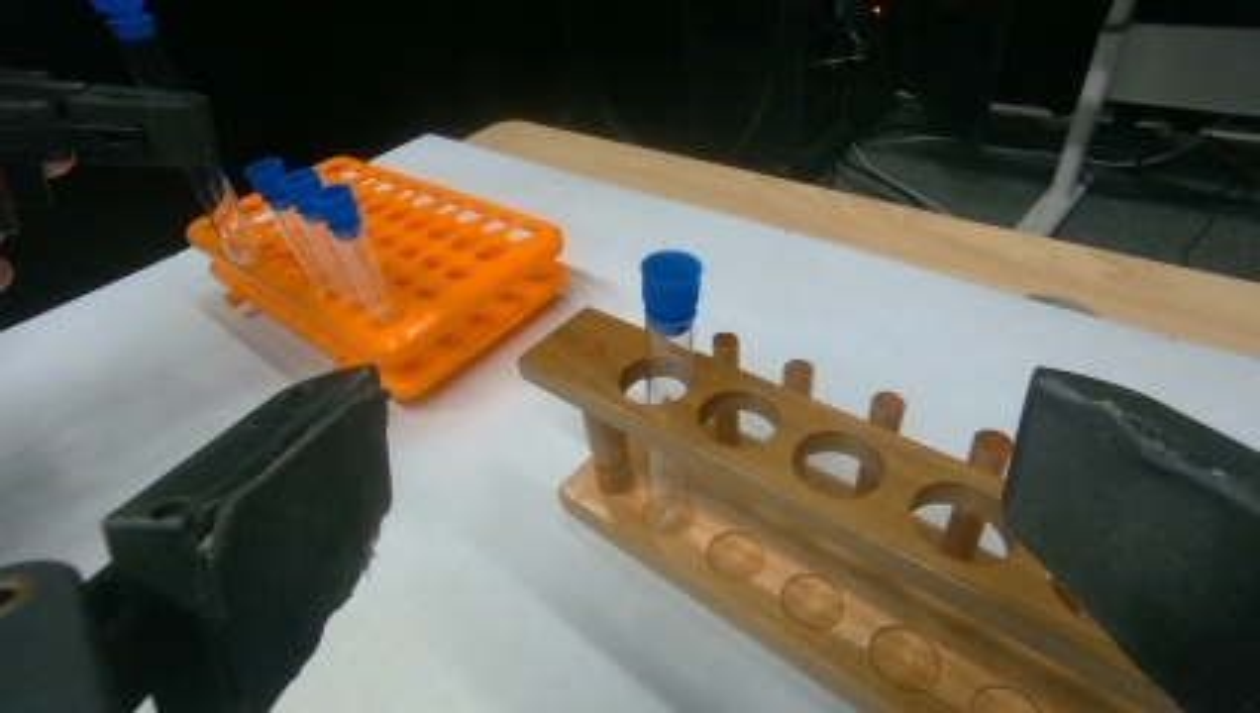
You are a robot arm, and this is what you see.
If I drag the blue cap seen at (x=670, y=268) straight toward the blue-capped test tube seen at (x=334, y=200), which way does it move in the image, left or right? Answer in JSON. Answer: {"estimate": "left"}
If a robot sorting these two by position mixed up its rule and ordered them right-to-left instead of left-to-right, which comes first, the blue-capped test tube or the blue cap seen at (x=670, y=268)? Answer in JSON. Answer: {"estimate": "the blue cap"}
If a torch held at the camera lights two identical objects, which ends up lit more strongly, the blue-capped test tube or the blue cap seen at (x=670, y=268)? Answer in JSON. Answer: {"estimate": "the blue cap"}
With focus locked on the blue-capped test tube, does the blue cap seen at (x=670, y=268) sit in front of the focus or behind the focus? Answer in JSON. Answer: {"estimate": "in front of the focus"}
